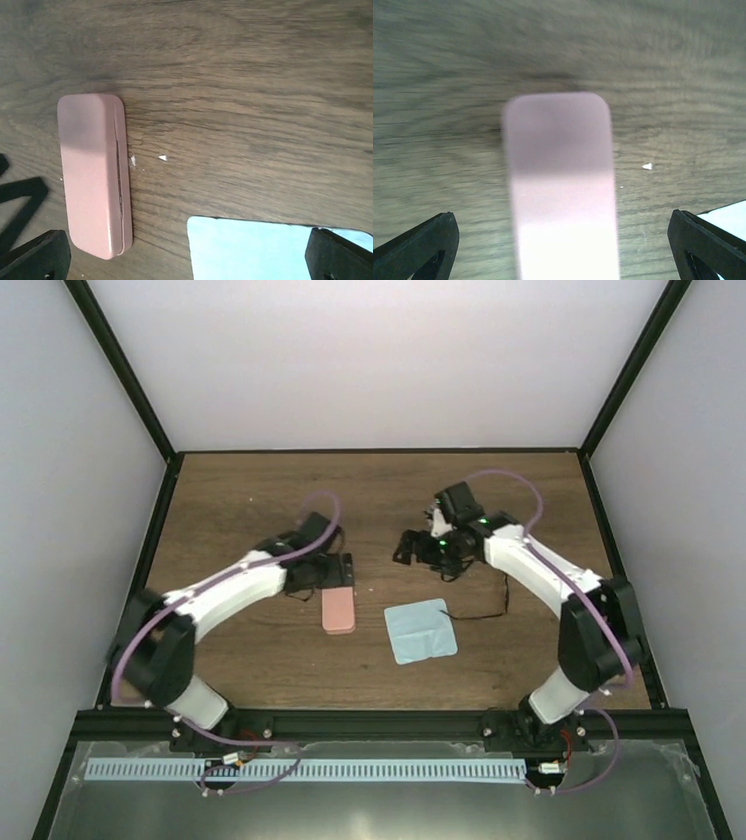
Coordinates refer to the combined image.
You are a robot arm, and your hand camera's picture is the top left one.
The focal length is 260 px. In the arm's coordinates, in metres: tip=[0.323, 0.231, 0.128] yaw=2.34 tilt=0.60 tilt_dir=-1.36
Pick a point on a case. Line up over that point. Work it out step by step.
Case: pixel (92, 177)
Going straight down, the gripper lands at: (265, 180)
Gap right in the picture: about -0.155 m
Gap up in the picture: about -0.012 m
Picture right, in the arm's axes = (cos(yaw), sin(yaw)) = (cos(2.34), sin(2.34)) = (-0.696, 0.718)
Picture up, in the arm's axes = (-sin(yaw), cos(yaw)) = (-0.718, -0.696)
Move = gap right * picture right + gap up * picture up = -0.155 * (-0.696, 0.718) + (-0.012) * (-0.718, -0.696) = (0.116, -0.103) m
New position = tip + move = (0.323, 0.231) + (0.116, -0.103) = (0.439, 0.128) m
Length of the move = sqrt(0.116^2 + (-0.103)^2) = 0.155 m
Lined up to begin with (within 0.02 m)? 0.155 >= 0.02, so no
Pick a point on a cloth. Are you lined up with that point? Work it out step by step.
Cloth: pixel (271, 264)
Going straight down, the gripper lands at: (265, 180)
Gap right in the picture: about 0.007 m
Gap up in the picture: about -0.068 m
Picture right, in the arm's axes = (cos(yaw), sin(yaw)) = (cos(2.34), sin(2.34)) = (-0.696, 0.718)
Picture up, in the arm's axes = (-sin(yaw), cos(yaw)) = (-0.718, -0.696)
Move = gap right * picture right + gap up * picture up = 0.007 * (-0.696, 0.718) + (-0.068) * (-0.718, -0.696) = (0.044, 0.052) m
New position = tip + move = (0.323, 0.231) + (0.044, 0.052) = (0.367, 0.283) m
Length of the move = sqrt(0.044^2 + 0.052^2) = 0.068 m
Lined up (within 0.02 m)? 0.068 >= 0.02, so no
